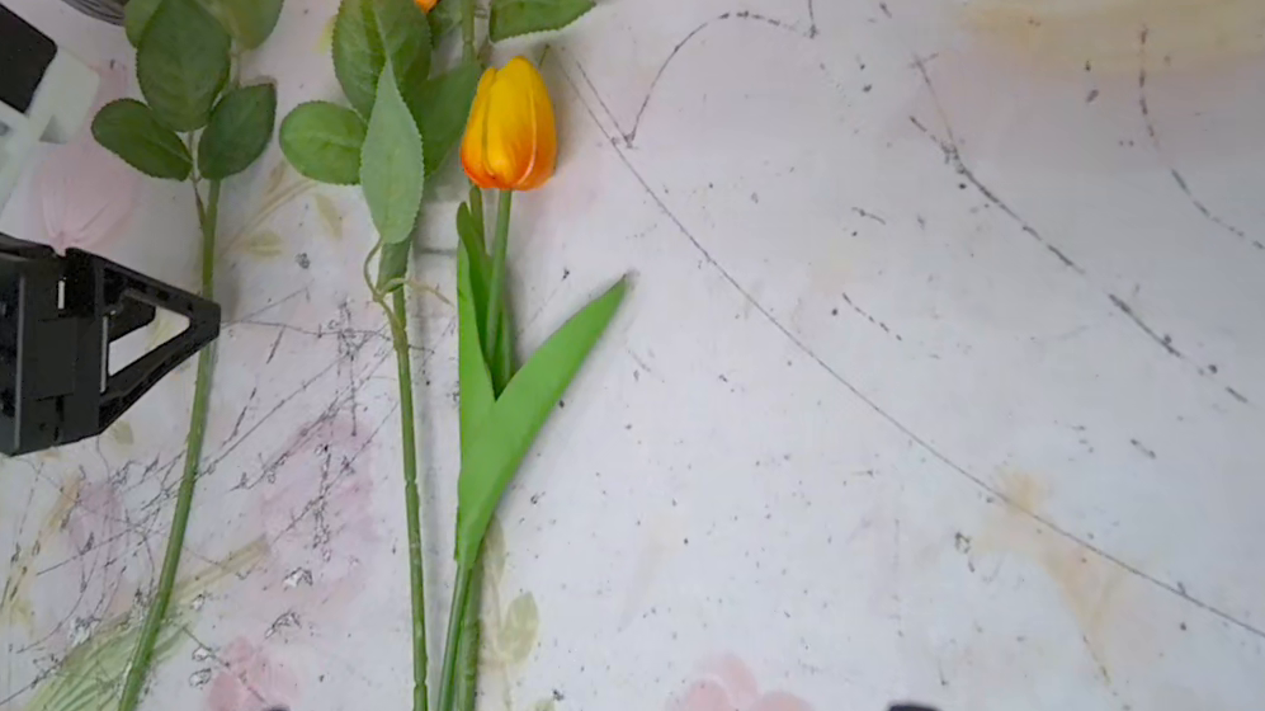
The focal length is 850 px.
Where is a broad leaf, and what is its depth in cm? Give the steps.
Position in the image: (235, 139)
Endpoints: (217, 178), (260, 83)
Apparent size = √((260 - 217)² + (178 - 83)²) = 104 px
Physical size ≈ 4.7 cm
Distance from the camera = focal length · physical size / apparent size = 850 · 4.7 / 104 = 38.4 cm
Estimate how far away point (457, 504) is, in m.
0.33
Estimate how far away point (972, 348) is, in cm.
24.5
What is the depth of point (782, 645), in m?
0.26
